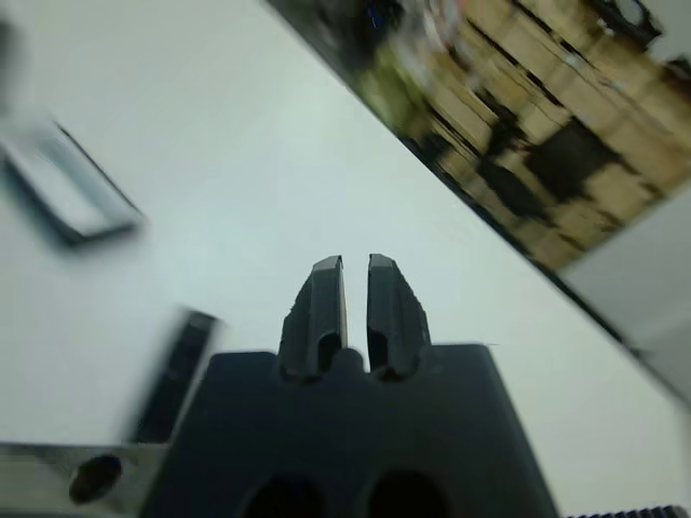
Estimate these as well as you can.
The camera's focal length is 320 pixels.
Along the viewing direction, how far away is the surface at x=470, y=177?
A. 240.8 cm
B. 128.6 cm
A
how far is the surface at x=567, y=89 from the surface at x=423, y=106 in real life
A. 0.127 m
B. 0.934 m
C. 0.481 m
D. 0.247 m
B
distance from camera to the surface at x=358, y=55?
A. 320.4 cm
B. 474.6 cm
A
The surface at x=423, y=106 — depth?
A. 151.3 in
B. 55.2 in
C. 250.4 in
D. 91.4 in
D
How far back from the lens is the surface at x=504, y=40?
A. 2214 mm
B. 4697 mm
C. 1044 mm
A
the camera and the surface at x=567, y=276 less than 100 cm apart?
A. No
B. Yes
A
